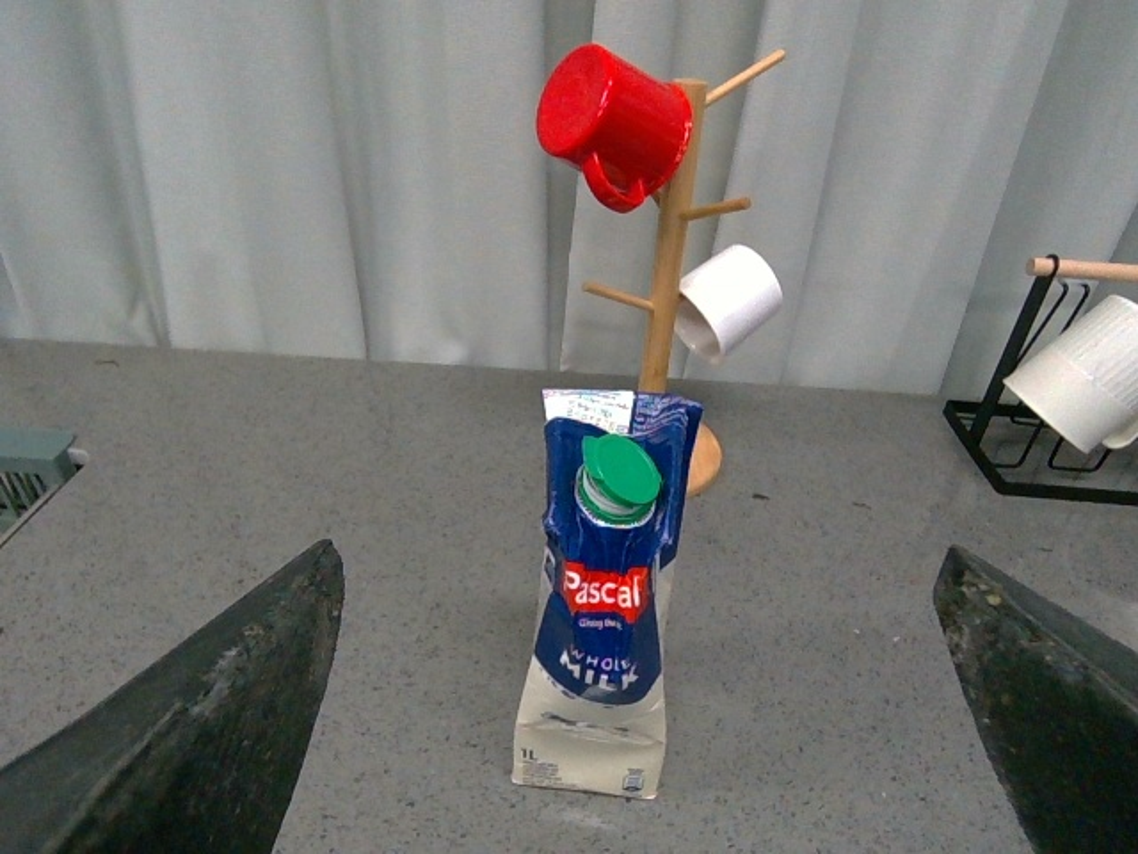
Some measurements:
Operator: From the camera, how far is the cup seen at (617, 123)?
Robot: Around 40.4 centimetres.
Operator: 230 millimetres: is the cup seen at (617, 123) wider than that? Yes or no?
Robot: No
